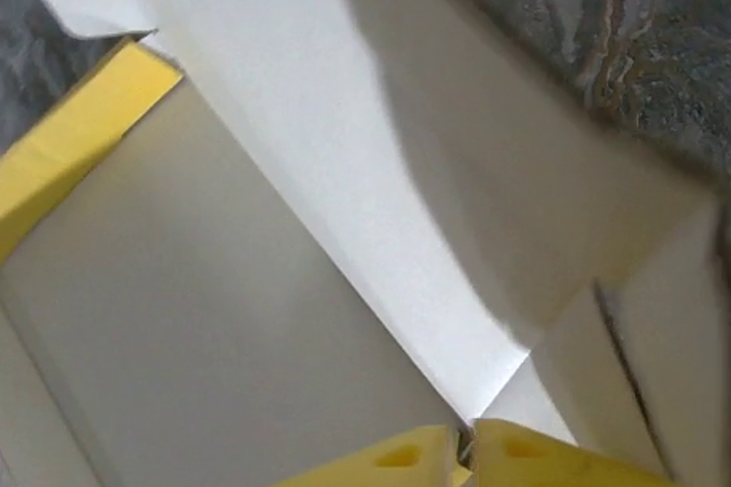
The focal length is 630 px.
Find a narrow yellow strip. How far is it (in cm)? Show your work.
Position in the image: (47, 163)
Opposite edges: (25, 135), (75, 184)
Size in the image = sqrt((75 - 25)^2 + (184 - 135)^2) = 70 px
Physical size: about 2.9 cm
Distance from the camera = focal length * physical size / size in the image = 630 * 2.9 / 70 = 26.1 cm
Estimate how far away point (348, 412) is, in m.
0.227
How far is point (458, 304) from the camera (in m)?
0.223
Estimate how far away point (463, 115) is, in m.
0.235
